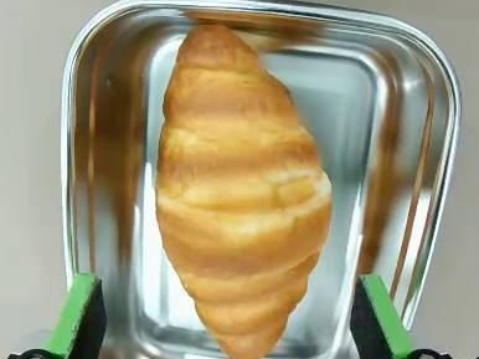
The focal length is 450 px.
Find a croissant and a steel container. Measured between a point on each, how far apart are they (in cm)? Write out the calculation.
Croissant: at (241, 190), depth ≈ 15.6 cm
Steel container: at (89, 200), depth ≈ 16.1 cm
Offset in the image plane ≈ 5.7 cm
Depth offset = 16.1 - 15.6 = 0.5 cm
Distance = √(offset in the image plane² + depth offset²) = √(5.7² + 0.5²) = 5.7 cm
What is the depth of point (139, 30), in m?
0.161
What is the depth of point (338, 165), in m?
0.190
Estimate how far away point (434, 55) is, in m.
0.123
